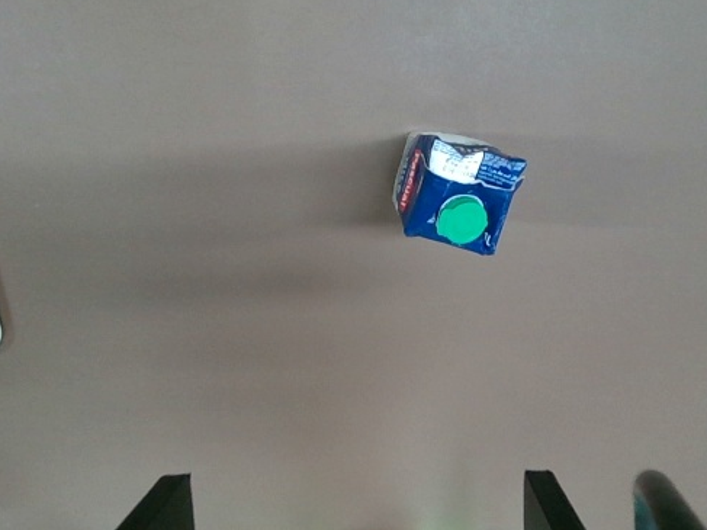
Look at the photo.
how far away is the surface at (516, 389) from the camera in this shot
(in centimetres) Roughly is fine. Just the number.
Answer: 63
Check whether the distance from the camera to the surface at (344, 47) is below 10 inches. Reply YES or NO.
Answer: NO
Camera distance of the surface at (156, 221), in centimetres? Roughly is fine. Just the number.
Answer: 59
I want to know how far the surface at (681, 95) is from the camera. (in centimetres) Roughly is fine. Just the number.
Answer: 52
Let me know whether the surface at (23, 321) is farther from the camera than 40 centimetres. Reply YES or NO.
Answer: YES
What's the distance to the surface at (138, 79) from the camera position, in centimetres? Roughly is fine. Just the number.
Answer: 55
